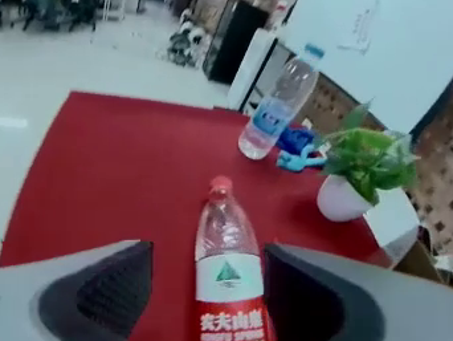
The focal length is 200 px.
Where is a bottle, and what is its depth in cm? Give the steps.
Pixel: (281, 104)
Edge pixels: (269, 93), (297, 111)
Size in the image = √((297 − 269)² + (111 − 93)²) = 33 px
Actual size ≈ 5.4 cm
Depth = focal length × actual size ÷ size in the image = 200 × 5.4 ÷ 33 = 32.7 cm
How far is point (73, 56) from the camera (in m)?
2.043
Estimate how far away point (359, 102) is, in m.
0.881
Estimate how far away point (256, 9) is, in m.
2.016
